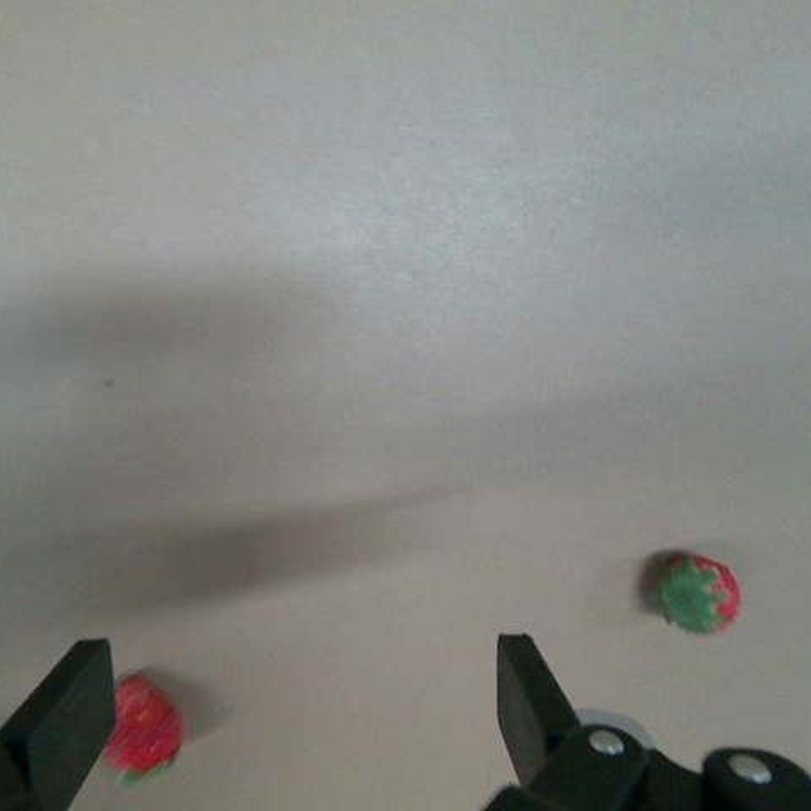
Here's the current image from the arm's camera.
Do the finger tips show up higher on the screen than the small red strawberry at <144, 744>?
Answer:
yes
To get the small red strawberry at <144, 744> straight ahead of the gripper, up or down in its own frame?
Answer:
down
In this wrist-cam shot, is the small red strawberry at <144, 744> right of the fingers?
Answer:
no
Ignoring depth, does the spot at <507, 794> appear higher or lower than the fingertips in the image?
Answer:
lower
